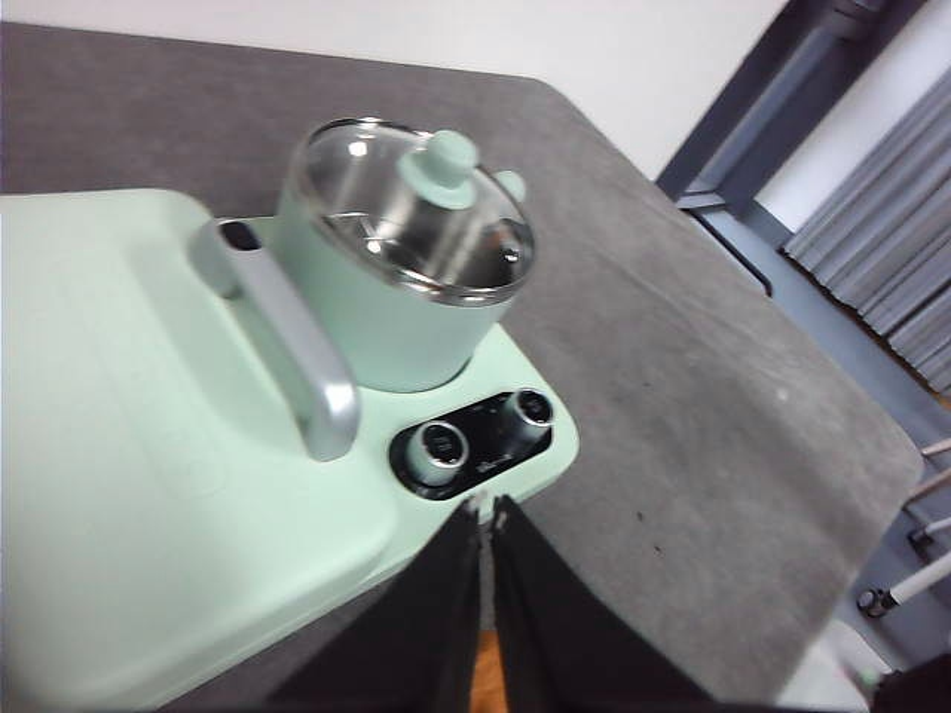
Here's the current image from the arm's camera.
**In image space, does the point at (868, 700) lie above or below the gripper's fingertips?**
In the picture, the point at (868, 700) is below the gripper's fingertips.

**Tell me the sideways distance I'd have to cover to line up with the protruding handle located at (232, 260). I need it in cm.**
Roughly 12.6cm to the left.

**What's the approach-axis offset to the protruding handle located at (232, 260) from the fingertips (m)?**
0.223m forward.

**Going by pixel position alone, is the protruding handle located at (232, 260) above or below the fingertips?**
In the image, the protruding handle located at (232, 260) is above the fingertips.

